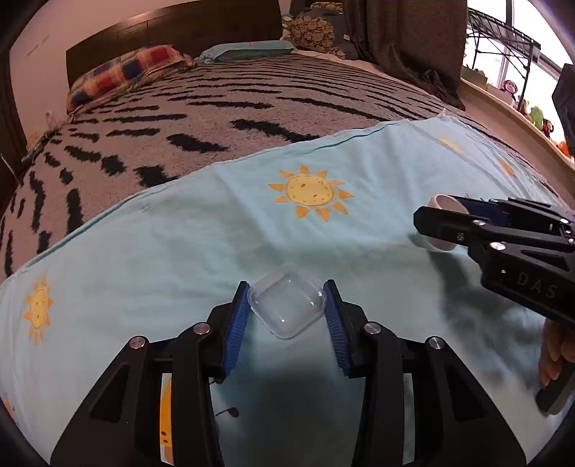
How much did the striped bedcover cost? I can't tell its price from the photo.
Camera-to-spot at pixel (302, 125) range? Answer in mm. 263
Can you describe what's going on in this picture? Two black grippers are working above a bed, with a small, clear, faceted object between the jaws of the nearer one and a small, pale, round item at the other one. A light cloth with a sun pattern is spread over a striped bedcover. A headboard and part of a window with a dark curtain are in the background.
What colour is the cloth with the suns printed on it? It is light blue.
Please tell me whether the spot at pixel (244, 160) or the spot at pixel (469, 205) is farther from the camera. spot at pixel (244, 160)
